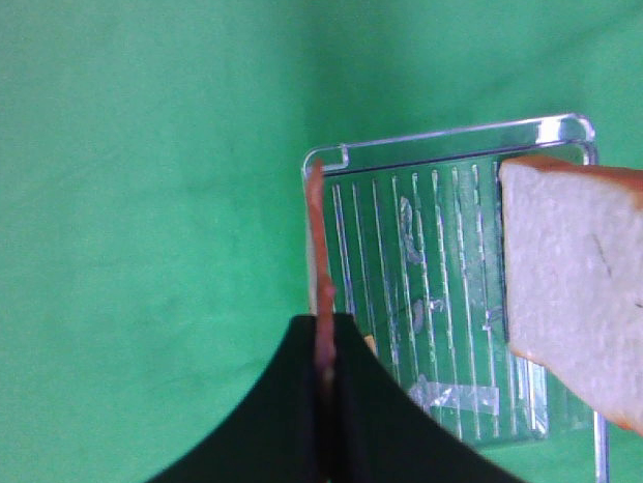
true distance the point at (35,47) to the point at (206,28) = 8.4 centimeters
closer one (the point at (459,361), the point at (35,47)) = the point at (35,47)
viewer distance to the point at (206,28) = 25.2 centimeters
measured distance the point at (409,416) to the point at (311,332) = 3.3 centimeters
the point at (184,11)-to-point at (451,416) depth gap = 6.2 centimeters
